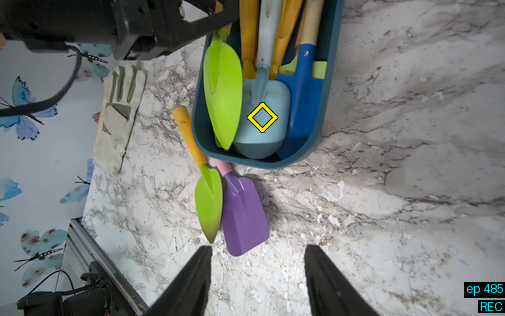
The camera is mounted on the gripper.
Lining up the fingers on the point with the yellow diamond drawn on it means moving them 1cm to the right and 3cm up.
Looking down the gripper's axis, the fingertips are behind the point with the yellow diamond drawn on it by 14cm.
